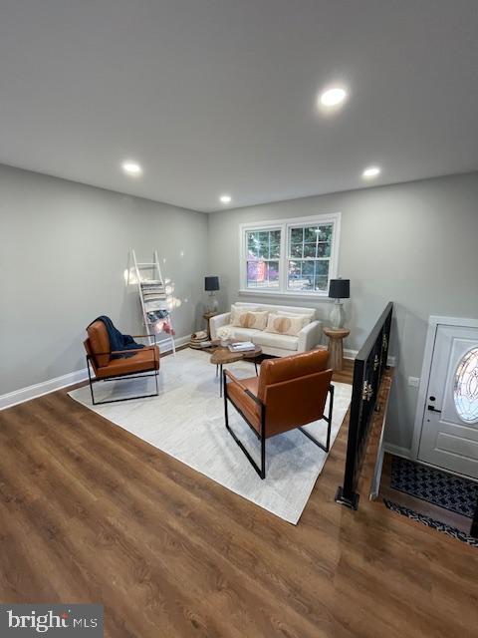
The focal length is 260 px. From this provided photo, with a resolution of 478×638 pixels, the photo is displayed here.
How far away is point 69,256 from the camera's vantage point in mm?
3518

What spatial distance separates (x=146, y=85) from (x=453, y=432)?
5286mm

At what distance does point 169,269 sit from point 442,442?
532cm

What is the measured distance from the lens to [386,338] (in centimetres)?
362

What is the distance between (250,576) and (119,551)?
78 cm

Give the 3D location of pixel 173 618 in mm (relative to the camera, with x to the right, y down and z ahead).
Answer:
(-310, 1423, 1220)

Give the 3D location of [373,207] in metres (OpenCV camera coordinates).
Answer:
(2.07, -1.70, 3.94)

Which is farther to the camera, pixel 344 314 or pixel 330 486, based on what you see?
pixel 344 314

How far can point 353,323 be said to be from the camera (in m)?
4.32

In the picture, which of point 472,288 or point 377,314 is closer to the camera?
point 472,288

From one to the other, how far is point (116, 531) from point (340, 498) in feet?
4.89

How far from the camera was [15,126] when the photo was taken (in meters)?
2.12

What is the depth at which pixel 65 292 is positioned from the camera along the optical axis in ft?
11.6

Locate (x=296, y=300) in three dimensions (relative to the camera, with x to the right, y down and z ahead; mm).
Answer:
(1086, -350, 4867)

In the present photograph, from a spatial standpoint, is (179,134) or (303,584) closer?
(303,584)

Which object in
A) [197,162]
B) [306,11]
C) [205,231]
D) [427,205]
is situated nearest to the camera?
[306,11]

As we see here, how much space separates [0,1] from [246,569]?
2.96m

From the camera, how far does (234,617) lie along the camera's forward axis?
4.00 feet

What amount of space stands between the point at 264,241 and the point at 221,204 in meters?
1.09

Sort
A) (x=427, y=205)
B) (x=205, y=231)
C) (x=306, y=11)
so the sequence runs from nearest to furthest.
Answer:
(x=306, y=11)
(x=427, y=205)
(x=205, y=231)

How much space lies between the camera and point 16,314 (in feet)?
10.2

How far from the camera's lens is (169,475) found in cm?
205

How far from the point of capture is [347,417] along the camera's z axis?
9.16ft
